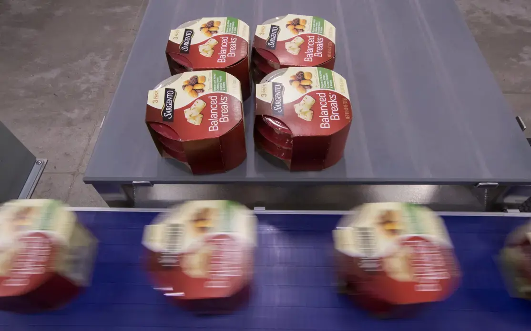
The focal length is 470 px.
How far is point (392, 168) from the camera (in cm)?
55.9
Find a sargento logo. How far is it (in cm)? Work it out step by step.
Pixel: (168, 105)
Opposite edges: (167, 121), (170, 88)
Span in the image = sqrt((170 - 167)**2 + (121 - 88)**2) = 33 px
Real span ~ 3.7 cm
Depth = focal length * real span / span in the image = 470 * 3.7 / 33 = 52.7 cm
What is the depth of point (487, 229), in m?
0.54
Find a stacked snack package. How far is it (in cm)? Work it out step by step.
Pixel: (395, 258)
Opposite edges: (333, 237), (457, 279)
Span in the image = sqrt((457 - 333)**2 + (279 - 237)**2) = 131 px
Real span ~ 12.2 cm
Depth = focal length * real span / span in the image = 470 * 12.2 / 131 = 43.8 cm
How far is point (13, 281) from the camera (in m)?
0.42
